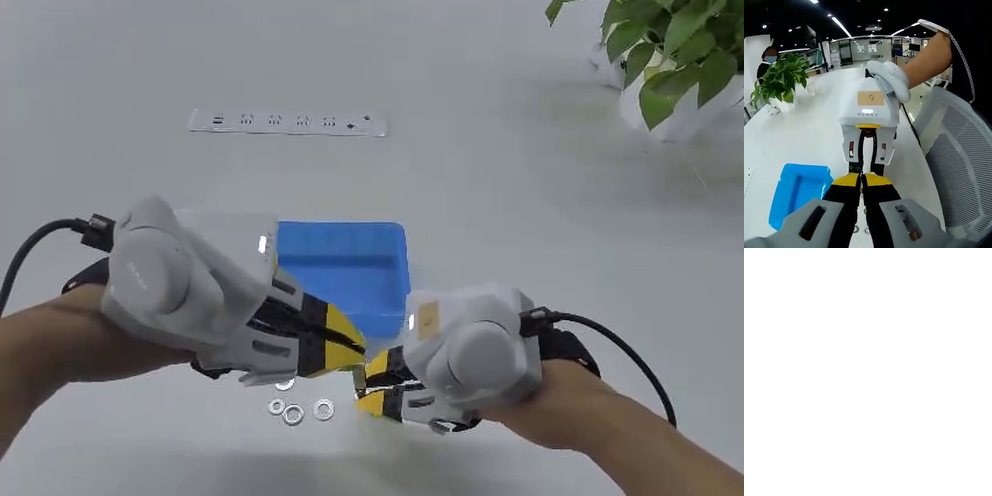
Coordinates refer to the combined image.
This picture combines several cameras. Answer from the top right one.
**I'm trying to figure out if the white tabletop located at (x=815, y=131) or the tan sticker located at (x=870, y=98) is closer to the camera. Which?**
The tan sticker

